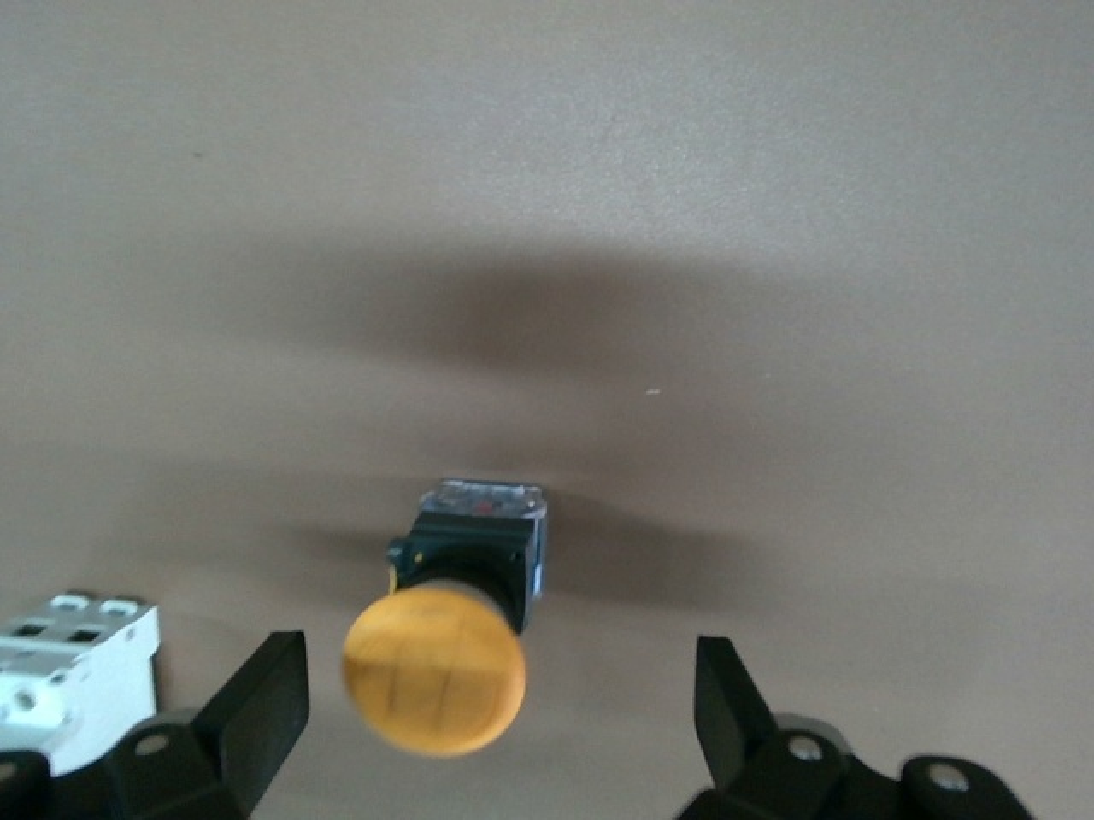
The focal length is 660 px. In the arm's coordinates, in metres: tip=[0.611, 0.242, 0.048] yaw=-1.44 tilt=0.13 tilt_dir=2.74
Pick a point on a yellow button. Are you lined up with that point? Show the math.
Yellow button: at (435, 667)
Where the gripper would land: (507, 653)
Offset right in the picture ≈ -0.011 m
Offset up in the picture ≈ 0.015 m (measured parallel to the ground, though from here the point appears below the landing spot)
Picture right, in the arm's axes = (cos(yaw), sin(yaw)) = (cos(-1.44), sin(-1.44)) = (0.130, -0.991)
Picture up, in the arm's axes = (-sin(yaw), cos(yaw)) = (0.991, 0.130)
Move = offset right × picture right + offset up × picture up = -0.011 × (0.130, -0.991) + 0.015 × (0.991, 0.130) = (0.013, 0.013) m
Goal = tip + move = (0.611, 0.242) + (0.013, 0.013) = (0.624, 0.255) m
Distance to move = √(0.013² + 0.013²) = 0.018 m
Lined up (within 0.02 m)? 0.018 < 0.02, so yes
